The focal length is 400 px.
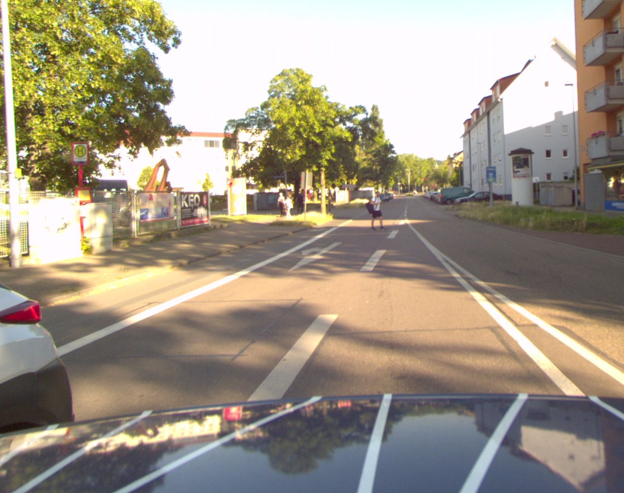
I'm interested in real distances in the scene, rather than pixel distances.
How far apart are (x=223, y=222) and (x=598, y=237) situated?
62.6 ft

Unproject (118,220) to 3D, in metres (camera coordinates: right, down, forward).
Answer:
(-5.97, -0.92, 14.21)

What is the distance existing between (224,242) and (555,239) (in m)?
11.7

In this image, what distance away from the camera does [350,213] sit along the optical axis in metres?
33.3

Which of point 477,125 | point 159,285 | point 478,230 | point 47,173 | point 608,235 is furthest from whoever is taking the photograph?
point 477,125

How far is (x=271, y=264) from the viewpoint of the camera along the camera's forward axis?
10.8m

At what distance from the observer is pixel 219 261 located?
12.1m

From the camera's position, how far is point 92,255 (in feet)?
41.3

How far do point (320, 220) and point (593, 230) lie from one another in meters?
15.0

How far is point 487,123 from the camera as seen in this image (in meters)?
51.9

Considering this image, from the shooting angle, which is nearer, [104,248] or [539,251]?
[539,251]

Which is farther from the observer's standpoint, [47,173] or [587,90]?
[587,90]

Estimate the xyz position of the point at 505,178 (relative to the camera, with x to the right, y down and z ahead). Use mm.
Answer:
(22807, -7876, 43283)

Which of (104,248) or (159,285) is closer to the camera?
(159,285)

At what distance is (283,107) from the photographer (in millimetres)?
24192

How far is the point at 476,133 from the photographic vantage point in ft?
199

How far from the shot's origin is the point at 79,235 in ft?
40.4

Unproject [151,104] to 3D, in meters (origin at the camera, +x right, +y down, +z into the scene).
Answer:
(-5.08, -4.70, 13.84)

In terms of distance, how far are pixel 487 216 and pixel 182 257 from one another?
14.5 m

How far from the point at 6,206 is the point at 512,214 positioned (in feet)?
60.8

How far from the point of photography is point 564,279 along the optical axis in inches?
275

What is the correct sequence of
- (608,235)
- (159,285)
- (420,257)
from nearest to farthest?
(159,285) → (420,257) → (608,235)

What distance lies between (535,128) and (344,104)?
30.2 meters
